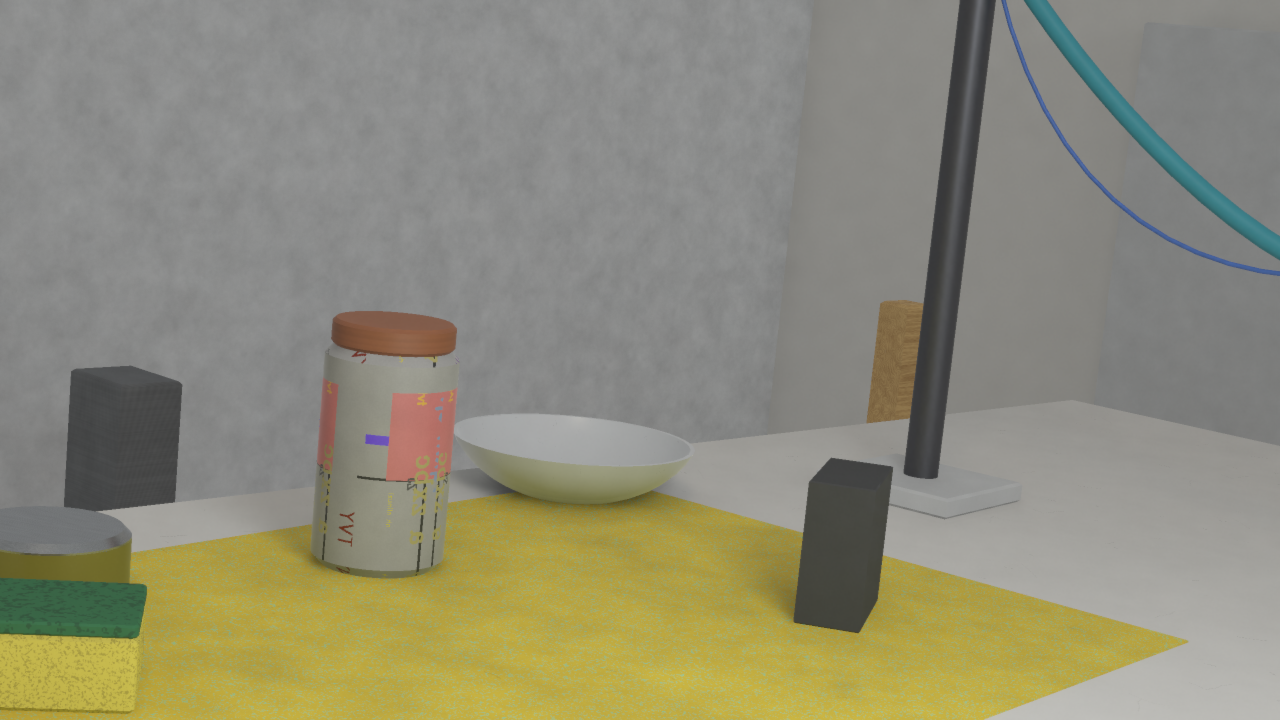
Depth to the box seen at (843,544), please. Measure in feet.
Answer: around 3.7 feet
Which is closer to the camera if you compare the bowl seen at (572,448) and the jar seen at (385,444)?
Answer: the jar
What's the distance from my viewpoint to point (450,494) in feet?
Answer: around 4.5 feet
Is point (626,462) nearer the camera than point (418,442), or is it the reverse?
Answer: point (418,442)
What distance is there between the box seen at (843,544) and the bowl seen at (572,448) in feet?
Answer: around 1.3 feet
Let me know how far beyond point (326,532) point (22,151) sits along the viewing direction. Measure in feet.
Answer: around 7.5 feet
